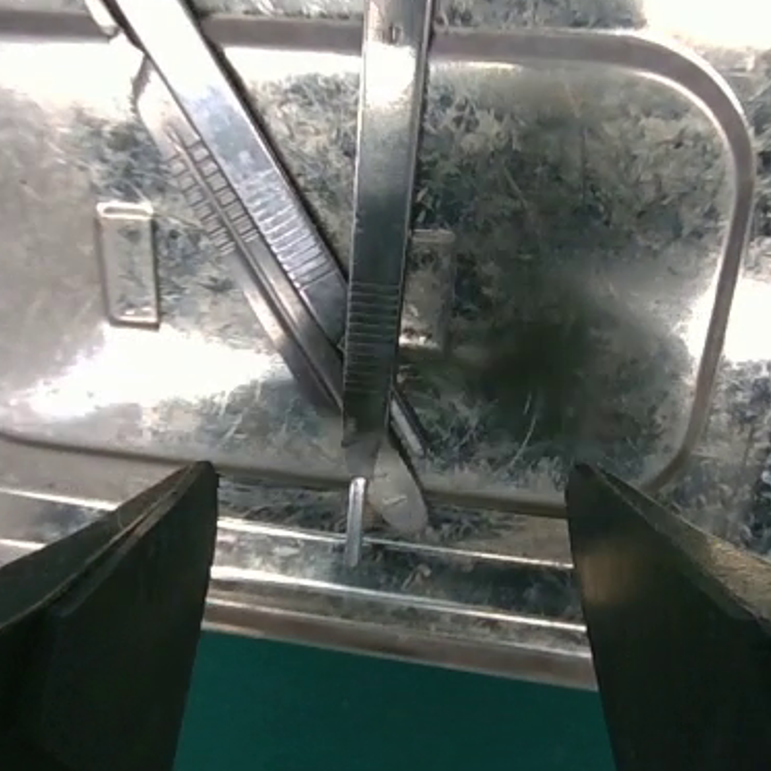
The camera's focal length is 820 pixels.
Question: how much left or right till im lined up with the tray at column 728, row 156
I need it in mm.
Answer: 57 mm to the right

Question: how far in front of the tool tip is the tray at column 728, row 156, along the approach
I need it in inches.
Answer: 1.4 in

